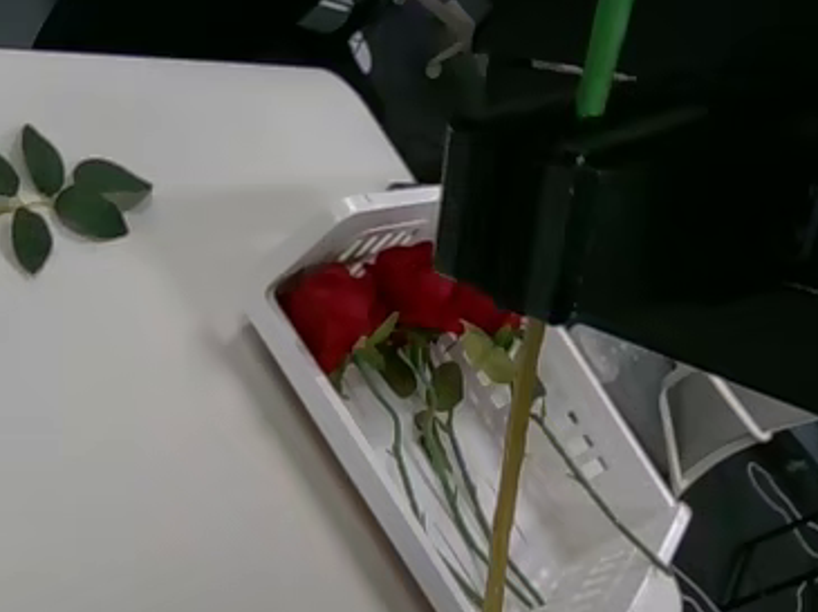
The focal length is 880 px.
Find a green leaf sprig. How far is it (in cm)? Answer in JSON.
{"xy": [95, 200], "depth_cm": 60.0}
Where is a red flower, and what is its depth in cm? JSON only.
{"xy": [330, 314], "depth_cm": 63.0}
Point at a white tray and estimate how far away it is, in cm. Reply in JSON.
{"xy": [592, 588], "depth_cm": 70.4}
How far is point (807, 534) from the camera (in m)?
3.68
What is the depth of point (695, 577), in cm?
293.6
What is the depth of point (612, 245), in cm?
11.9
